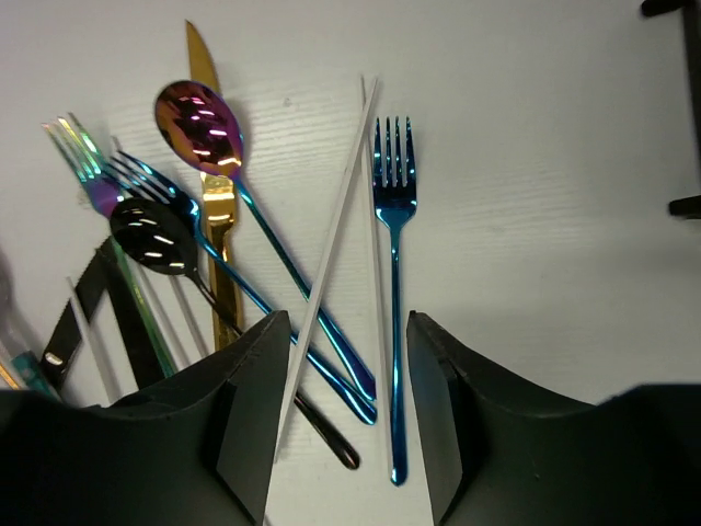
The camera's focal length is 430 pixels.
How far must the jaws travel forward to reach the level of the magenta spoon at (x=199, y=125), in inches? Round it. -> 5 in
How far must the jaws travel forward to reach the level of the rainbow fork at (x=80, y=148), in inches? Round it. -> 6 in
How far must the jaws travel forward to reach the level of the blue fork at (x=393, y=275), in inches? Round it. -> 3 in
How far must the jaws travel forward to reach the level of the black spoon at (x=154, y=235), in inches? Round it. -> 3 in
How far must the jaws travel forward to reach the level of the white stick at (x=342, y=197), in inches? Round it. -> 4 in
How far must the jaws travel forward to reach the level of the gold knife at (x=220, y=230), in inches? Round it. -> 4 in
